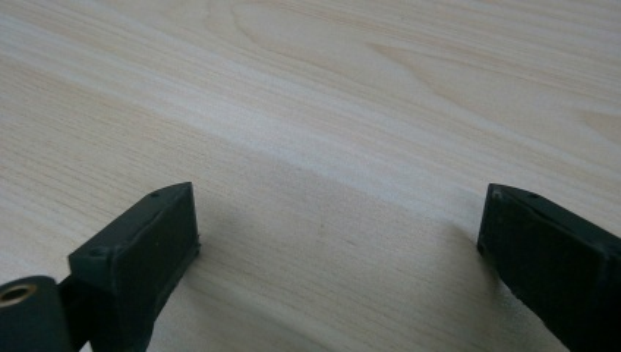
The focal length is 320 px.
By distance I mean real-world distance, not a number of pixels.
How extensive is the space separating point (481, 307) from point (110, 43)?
17.7cm

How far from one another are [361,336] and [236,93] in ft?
0.322

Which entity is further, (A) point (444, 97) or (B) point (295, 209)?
(A) point (444, 97)

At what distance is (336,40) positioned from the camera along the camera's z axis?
5.61 inches

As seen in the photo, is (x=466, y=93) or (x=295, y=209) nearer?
(x=295, y=209)

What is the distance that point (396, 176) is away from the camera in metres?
0.111

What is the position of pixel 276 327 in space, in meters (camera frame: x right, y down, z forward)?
(-0.009, 0.042, 0.089)

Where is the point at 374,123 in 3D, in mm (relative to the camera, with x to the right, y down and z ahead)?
(25, -20, 121)

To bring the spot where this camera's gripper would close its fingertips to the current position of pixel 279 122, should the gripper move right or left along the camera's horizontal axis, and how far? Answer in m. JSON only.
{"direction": "left", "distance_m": 0.021}

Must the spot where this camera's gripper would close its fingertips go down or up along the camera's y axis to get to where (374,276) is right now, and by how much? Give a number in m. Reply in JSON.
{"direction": "down", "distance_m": 0.022}

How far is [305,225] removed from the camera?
0.337 feet

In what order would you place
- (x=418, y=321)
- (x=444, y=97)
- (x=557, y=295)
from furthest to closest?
(x=444, y=97) → (x=418, y=321) → (x=557, y=295)

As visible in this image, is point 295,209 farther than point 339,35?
No

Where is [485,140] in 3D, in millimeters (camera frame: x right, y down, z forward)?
(66, -14, 118)

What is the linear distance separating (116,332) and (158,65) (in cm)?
11.3

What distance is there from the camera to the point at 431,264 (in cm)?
9.7

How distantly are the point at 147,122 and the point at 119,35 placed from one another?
0.180 ft

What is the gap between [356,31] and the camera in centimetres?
14.5

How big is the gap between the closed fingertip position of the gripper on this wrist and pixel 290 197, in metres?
0.016

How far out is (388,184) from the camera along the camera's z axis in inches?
4.30

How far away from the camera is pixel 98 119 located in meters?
0.122

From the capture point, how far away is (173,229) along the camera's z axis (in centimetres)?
7.4

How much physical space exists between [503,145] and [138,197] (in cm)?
13.1

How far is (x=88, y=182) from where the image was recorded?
0.109 meters

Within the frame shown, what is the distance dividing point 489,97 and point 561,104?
28 mm

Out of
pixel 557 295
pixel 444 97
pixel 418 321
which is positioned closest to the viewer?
pixel 557 295

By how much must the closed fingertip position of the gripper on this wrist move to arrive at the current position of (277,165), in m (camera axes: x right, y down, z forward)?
(-0.020, -0.012, 0.000)
